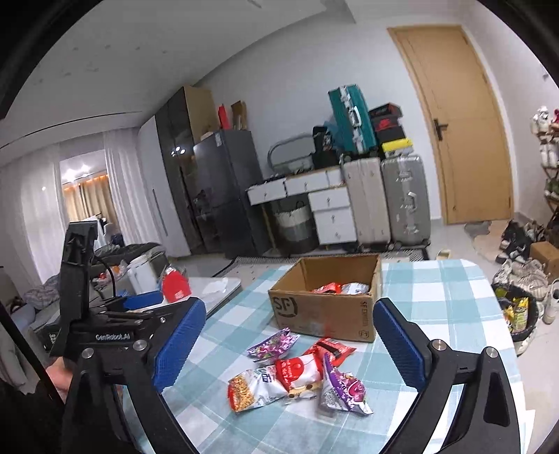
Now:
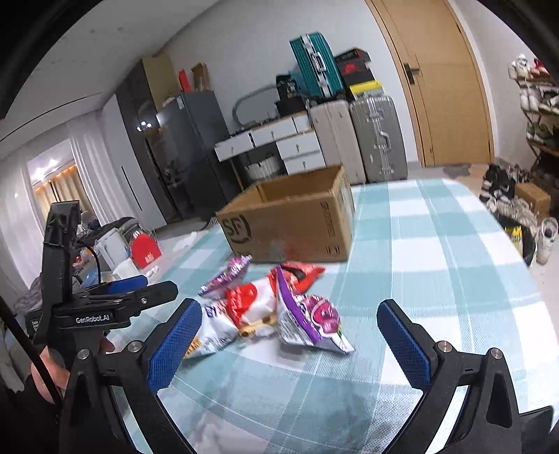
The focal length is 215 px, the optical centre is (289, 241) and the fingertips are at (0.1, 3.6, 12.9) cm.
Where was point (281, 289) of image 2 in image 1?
[327, 369]
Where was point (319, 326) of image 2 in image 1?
[351, 397]
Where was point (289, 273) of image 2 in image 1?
[328, 352]
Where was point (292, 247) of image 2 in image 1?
[330, 328]
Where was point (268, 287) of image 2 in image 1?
[313, 363]
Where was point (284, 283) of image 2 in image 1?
[328, 363]
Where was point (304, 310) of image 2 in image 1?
[344, 387]
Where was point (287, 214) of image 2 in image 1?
[330, 304]
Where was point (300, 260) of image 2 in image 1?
[335, 338]
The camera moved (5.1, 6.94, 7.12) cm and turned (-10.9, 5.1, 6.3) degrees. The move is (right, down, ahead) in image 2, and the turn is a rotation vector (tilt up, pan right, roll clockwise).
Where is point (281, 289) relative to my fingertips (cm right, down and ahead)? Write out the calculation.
Same point in image 1: (327, 369)
Lens distortion: too large to triangulate
Depth by eye ≈ 19.5 cm
Right of the camera = (x - centre x) * depth / focal length = (281 - 289) * 19.5 / 215 = -0.7 cm
Down from the camera = (y - centre y) * depth / focal length = (289 - 241) * 19.5 / 215 = 4.4 cm
Offset = (right, down, depth) - fingertips = (-0.7, 4.4, 19.5) - (0.1, 3.6, 12.9) = (-0.8, 0.8, 6.6) cm
Between the fingers? no
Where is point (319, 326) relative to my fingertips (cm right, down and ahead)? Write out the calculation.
Same point in image 1: (351, 397)
Lens distortion: too large to triangulate
Depth by eye ≈ 17.7 cm
Right of the camera ≈ 2.6 cm
Down from the camera ≈ 7.5 cm
Offset = (right, down, depth) - fingertips = (2.6, 7.5, 17.7) - (0.1, 3.6, 12.9) = (2.5, 3.9, 4.8) cm
Between the fingers? no
